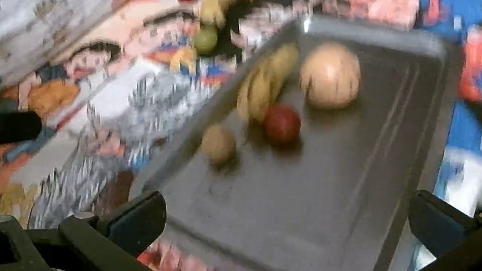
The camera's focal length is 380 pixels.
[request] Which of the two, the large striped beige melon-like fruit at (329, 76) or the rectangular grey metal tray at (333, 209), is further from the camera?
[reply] The large striped beige melon-like fruit, by depth.
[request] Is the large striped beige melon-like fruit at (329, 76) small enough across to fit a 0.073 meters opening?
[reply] Yes
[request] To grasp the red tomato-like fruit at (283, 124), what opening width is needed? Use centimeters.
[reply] Probably around 3.1 centimeters.
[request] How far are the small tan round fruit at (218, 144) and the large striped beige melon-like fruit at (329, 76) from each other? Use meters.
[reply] roughly 0.105 meters
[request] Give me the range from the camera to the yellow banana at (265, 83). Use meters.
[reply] The camera is 0.329 meters from the yellow banana at (265, 83).
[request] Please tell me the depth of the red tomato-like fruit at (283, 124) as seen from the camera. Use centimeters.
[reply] About 29.6 centimeters.
